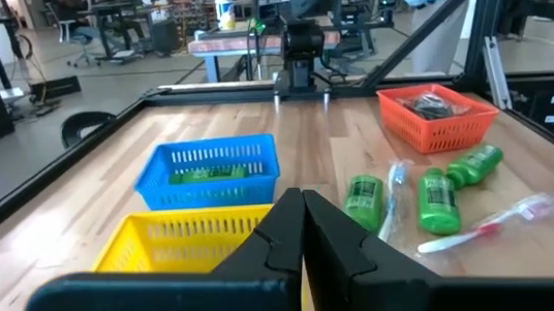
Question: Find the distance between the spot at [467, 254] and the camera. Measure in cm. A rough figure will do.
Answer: 32

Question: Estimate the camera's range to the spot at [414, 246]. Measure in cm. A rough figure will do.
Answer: 33

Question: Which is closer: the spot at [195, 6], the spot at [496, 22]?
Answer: spot at [496, 22]

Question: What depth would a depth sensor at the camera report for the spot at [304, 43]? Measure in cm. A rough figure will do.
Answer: 69

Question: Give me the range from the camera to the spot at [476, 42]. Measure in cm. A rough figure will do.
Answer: 70

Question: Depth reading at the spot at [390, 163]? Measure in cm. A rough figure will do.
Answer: 49

